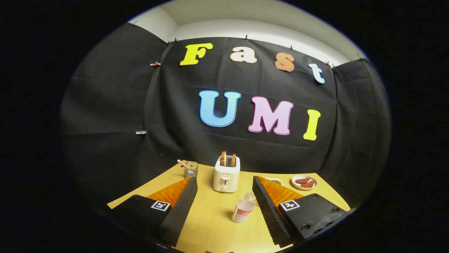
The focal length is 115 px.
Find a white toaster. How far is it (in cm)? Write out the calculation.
Location: (226, 174)
Endpoints: (213, 172), (239, 174)
Size in the image = √((239 - 213)² + (174 - 172)²) = 26 px
Physical size ≈ 11.1 cm
Depth = focal length × physical size / size in the image = 115 × 11.1 / 26 = 49.1 cm
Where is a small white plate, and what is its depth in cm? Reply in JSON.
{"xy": [304, 182], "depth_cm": 54.0}
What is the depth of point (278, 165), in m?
0.842
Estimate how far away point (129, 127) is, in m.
0.639
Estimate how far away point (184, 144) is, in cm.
84.9
